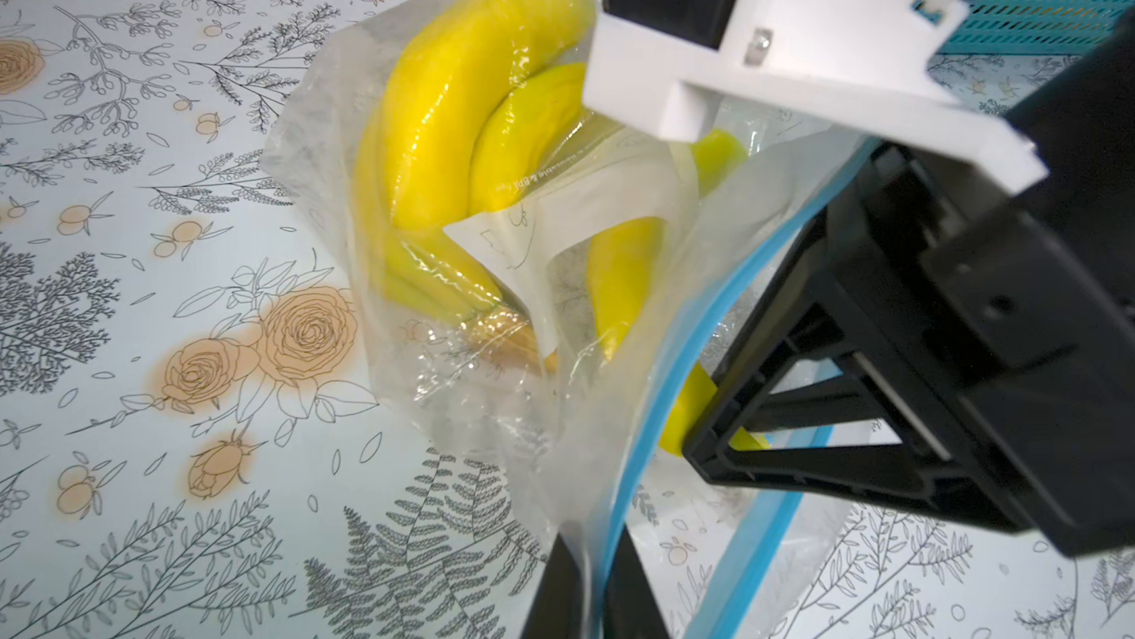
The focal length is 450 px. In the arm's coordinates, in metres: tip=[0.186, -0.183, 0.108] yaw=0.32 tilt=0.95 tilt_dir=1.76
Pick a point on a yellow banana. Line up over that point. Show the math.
Yellow banana: at (501, 170)
Spot straight below the gripper: (586, 541)
Gap right in the image ≈ -0.026 m
Gap up in the image ≈ 0.118 m
Image right, in the arm's axes = (cos(yaw), sin(yaw)) = (cos(0.32), sin(0.32)) = (0.949, 0.315)
Image up, in the arm's axes = (-sin(yaw), cos(yaw)) = (-0.315, 0.949)
Move = gap right × image right + gap up × image up = -0.026 × (0.949, 0.315) + 0.118 × (-0.315, 0.949) = (-0.062, 0.104) m
New position = tip + move = (0.186, -0.183) + (-0.062, 0.104) = (0.124, -0.079) m
Distance to move = √((-0.062)² + 0.104²) = 0.121 m
Already lined up (within 0.02 m)? 0.121 ≥ 0.02, so no
